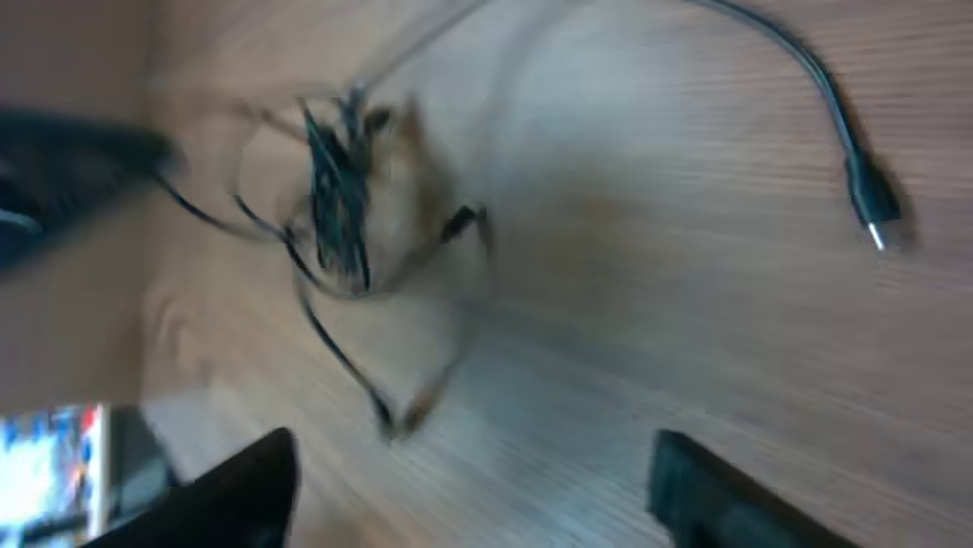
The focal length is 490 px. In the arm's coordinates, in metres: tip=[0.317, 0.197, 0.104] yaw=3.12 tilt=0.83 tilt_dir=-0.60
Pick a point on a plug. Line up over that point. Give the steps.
Plug: pixel (870, 184)
Going straight down, the gripper lands at: (695, 367)
Error right in the image ≈ 0.051 m
Error up in the image ≈ 0.060 m
Image right, in the arm's axes = (cos(yaw), sin(yaw)) = (cos(3.12), sin(3.12)) = (-1.000, 0.022)
Image up, in the arm's axes = (-sin(yaw), cos(yaw)) = (-0.022, -1.000)
Move = error right × image right + error up × image up = 0.051 × (-1.000, 0.022) + 0.060 × (-0.022, -1.000) = (-0.052, -0.059) m
New position = tip + move = (0.317, 0.197) + (-0.052, -0.059) = (0.265, 0.138) m
Distance to move = √((-0.052)² + (-0.059)²) = 0.079 m
Lined up already (within 0.02 m)? 0.079 ≥ 0.02, so no
